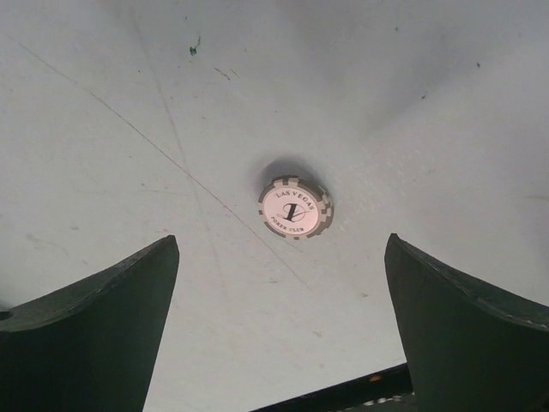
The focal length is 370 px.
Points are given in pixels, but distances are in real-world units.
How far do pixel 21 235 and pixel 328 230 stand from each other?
266 millimetres

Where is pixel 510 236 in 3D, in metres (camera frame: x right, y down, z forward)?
(0.128, 0.016, 0.195)

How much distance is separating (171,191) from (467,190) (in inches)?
6.97

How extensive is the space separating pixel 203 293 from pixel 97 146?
0.13 meters

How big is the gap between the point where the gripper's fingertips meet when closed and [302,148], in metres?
0.07

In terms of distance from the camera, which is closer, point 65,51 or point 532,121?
point 532,121

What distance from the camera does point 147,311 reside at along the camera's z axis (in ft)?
0.38

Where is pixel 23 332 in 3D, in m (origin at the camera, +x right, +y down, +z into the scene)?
(-0.042, 0.021, 0.063)

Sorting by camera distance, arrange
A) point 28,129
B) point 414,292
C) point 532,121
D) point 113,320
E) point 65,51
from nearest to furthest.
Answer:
point 113,320 < point 414,292 < point 532,121 < point 65,51 < point 28,129

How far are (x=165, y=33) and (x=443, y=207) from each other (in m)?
0.17

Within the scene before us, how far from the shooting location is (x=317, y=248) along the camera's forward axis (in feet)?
0.78

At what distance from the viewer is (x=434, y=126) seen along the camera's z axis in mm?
176

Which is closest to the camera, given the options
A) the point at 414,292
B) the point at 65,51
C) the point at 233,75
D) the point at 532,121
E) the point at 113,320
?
the point at 113,320

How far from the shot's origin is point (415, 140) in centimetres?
18.3

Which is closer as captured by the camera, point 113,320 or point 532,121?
point 113,320

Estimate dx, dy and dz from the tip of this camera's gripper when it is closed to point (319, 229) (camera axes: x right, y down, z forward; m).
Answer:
(0.024, -0.003, 0.065)

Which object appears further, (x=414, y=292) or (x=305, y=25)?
(x=305, y=25)

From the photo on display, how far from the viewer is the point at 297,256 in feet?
0.80

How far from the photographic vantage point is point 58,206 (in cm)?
28.5

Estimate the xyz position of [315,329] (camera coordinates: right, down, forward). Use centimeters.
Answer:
(3.1, 9.3, 28.0)

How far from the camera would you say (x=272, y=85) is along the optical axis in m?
0.19

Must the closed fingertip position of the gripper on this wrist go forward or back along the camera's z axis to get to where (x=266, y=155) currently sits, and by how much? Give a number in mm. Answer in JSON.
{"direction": "forward", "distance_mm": 62}

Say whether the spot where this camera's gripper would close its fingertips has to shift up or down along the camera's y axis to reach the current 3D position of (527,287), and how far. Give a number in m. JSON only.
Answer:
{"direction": "down", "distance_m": 0.031}

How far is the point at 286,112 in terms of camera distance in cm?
19.4

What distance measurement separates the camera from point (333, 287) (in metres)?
0.25

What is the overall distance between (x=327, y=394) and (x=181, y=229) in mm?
196

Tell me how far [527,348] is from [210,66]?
17.9cm
